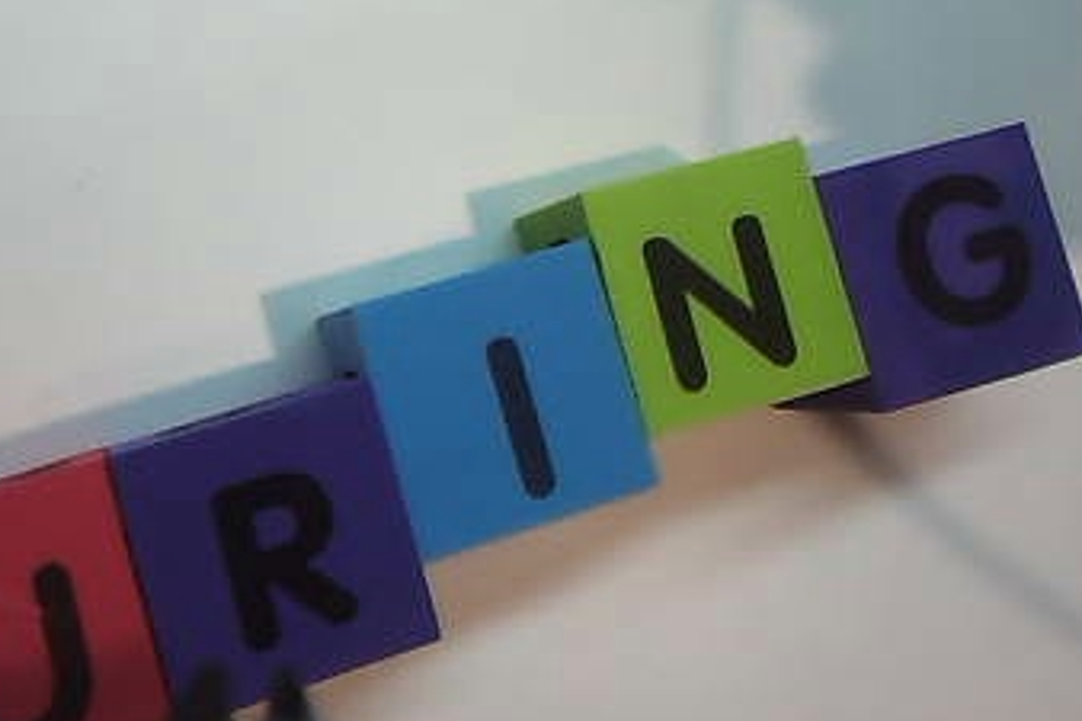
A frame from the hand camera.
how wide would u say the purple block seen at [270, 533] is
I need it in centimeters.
About 5.0 cm across.
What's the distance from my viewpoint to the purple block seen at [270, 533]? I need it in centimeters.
Roughly 26.8 cm.
